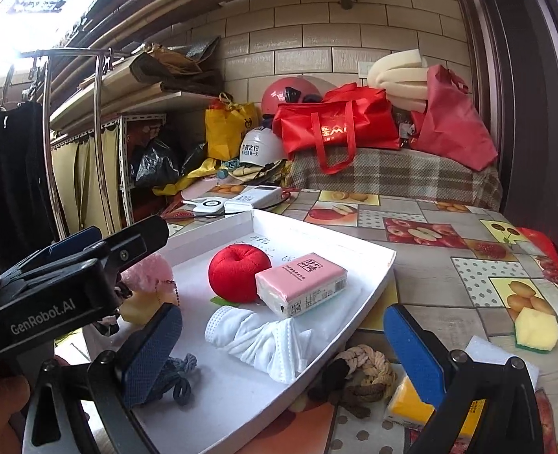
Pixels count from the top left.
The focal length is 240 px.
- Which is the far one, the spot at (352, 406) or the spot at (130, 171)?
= spot at (130, 171)
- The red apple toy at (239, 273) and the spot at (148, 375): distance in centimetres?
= 16.5
